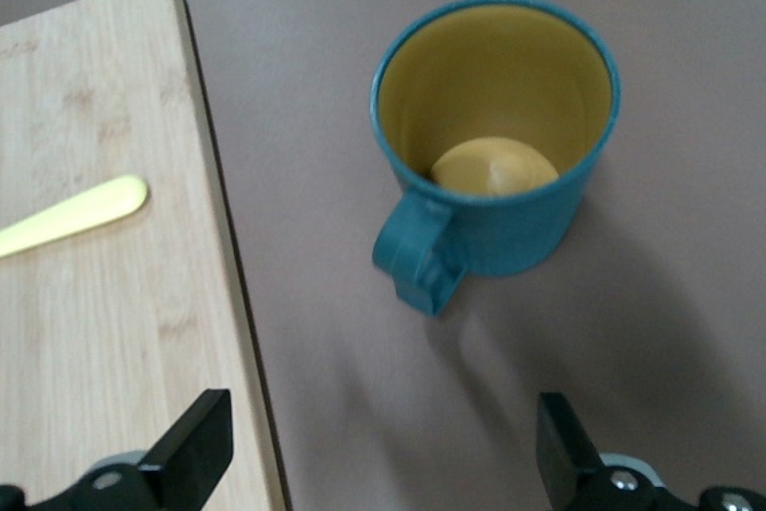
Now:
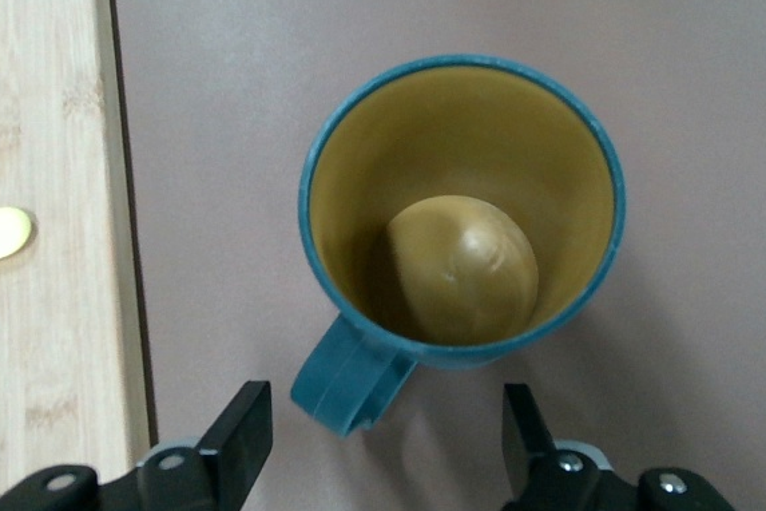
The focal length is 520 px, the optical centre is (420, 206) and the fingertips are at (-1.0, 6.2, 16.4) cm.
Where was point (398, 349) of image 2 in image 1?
[452, 205]
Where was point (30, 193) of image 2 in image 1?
[142, 165]
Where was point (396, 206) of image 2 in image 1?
[440, 148]
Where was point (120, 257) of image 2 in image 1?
[217, 208]
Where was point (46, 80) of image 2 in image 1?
[145, 78]
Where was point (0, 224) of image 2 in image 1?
[123, 189]
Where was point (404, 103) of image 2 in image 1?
[442, 42]
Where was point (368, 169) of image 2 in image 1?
[417, 102]
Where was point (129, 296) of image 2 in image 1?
[226, 239]
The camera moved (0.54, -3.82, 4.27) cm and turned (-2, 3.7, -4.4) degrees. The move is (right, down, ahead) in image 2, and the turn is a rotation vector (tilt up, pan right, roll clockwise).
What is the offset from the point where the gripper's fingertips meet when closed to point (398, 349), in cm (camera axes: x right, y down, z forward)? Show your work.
In image 1: (452, 205)
Lens distortion: small
With the camera's turn undone = (452, 205) rotated by (2, -3.7, 4.4) degrees = (419, 188)
Disparity in y = 188 − 349 = -161 px
Pixels from centre = 188 − 206 = -18 px
Depth = (focal length × move down − pixels from centre × move ahead) / disparity = (520 × (-3.82) − (-18) × 4.27) / (-161) = (-1986.4 − (-76.86)) / (-161) = -1909.54 / (-161) = 11.9 cm
Right of the camera = (x − centre x) × depth / focal length = (398 − 420) × 11.9 / 520 = -0.5 cm
Down from the camera = (y − centre y) × depth / focal length = (349 − 206) × 11.9 / 520 = 3.3 cm
From the fingertips = (right, down, depth) − fingertips = (-0.5, 3.3, 11.9) − (-1.0, 6.2, 16.4) = (0.5, -2.9, -4.5) cm
If I closed now, would that point be between the fingertips? no
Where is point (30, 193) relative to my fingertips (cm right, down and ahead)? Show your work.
In image 1: (142, 165)
Lens distortion: small
With the camera's turn undone = (142, 165) rotated by (2, -3.7, 4.4) degrees = (101, 121)
Disparity in y = 121 − 193 = -72 px
Pixels from centre = 121 − 206 = -85 px
Depth = (focal length × move down − pixels from centre × move ahead) / disparity = (520 × (-3.82) − (-85) × 4.27) / (-72) = (-1986.4 − (-362.95)) / (-72) = -1623.45 / (-72) = 22.5 cm
Right of the camera ≈ -17.1 cm
Down from the camera ≈ -0.6 cm
From the fingertips = (right, down, depth) − fingertips = (-17.1, -0.6, 22.5) − (-1.0, 6.2, 16.4) = (-16.1, -6.8, 6.1) cm
If I closed now, would that point be between the fingertips? no
